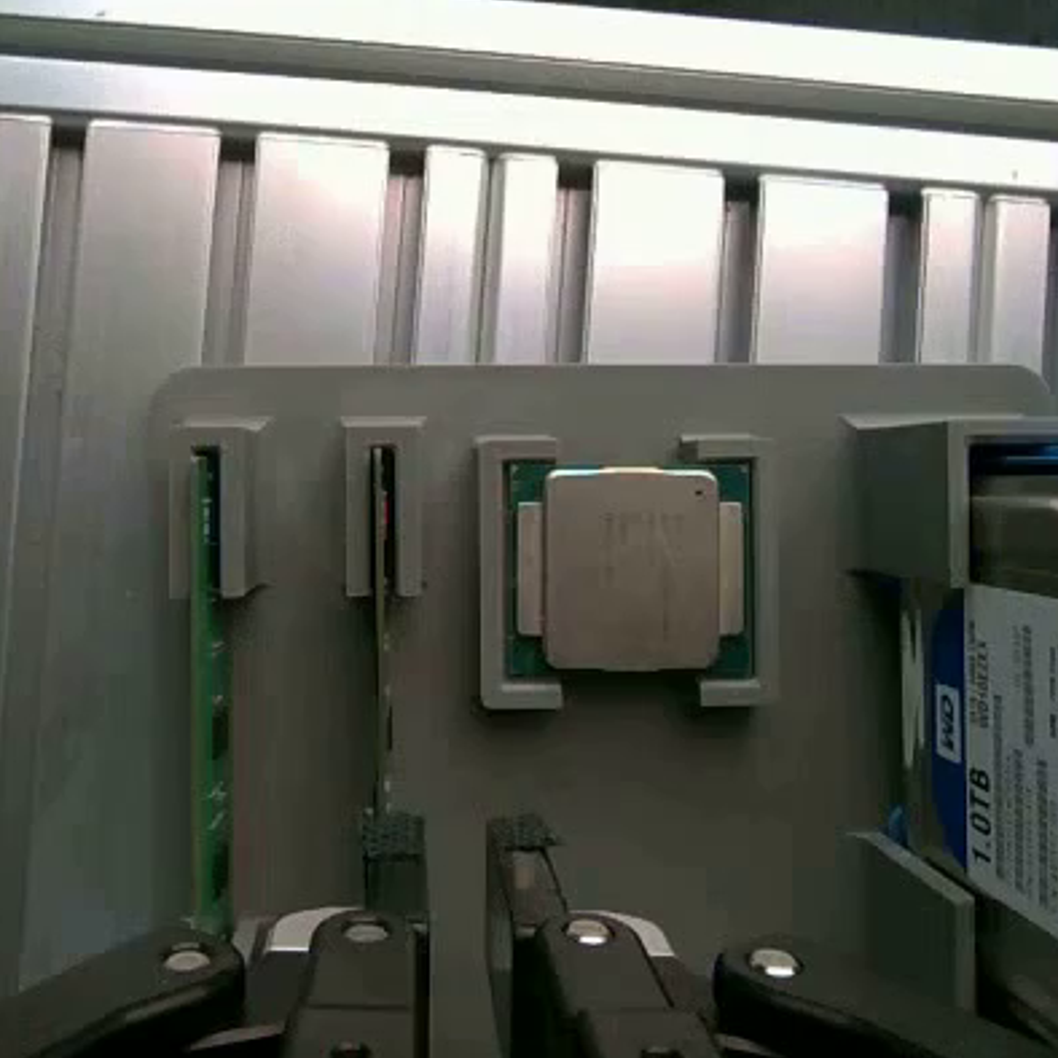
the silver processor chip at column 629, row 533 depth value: 22.5 centimeters
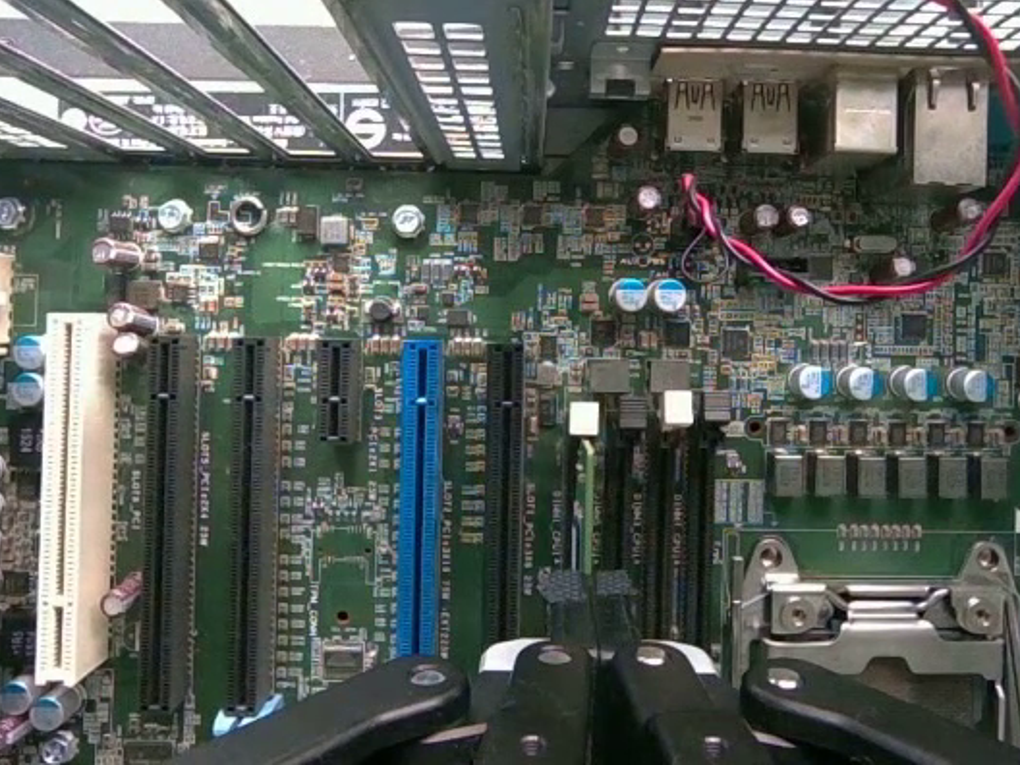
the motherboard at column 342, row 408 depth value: 18.1 centimeters
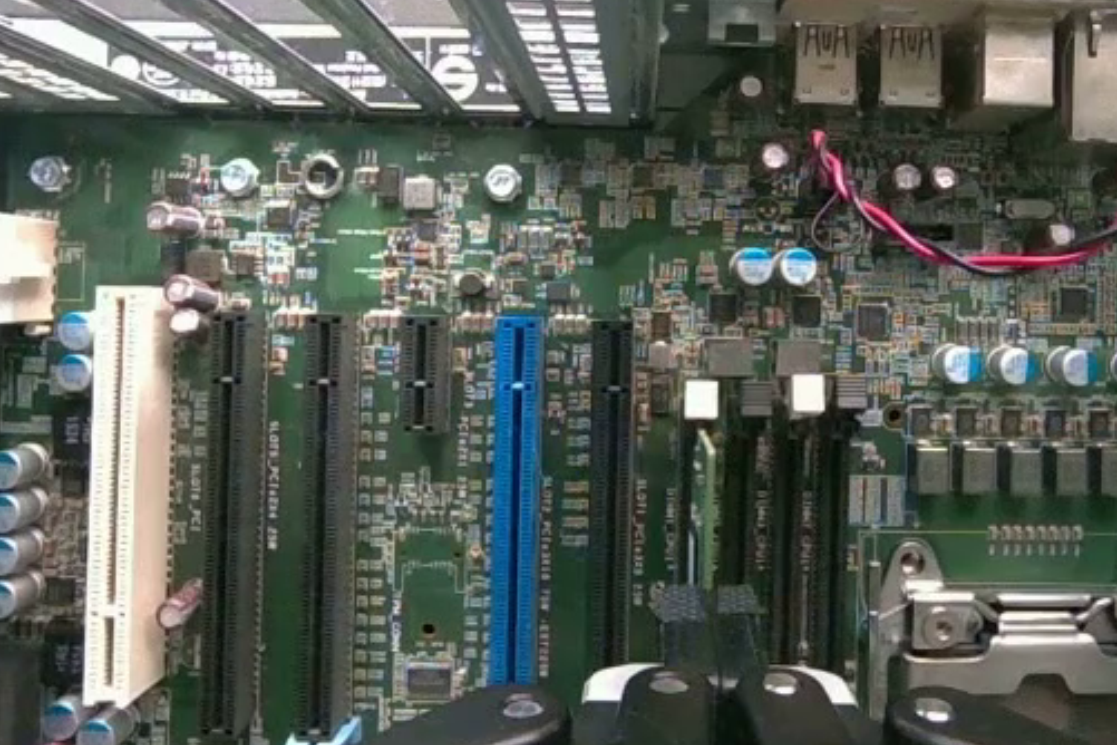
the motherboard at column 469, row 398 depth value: 19.5 centimeters
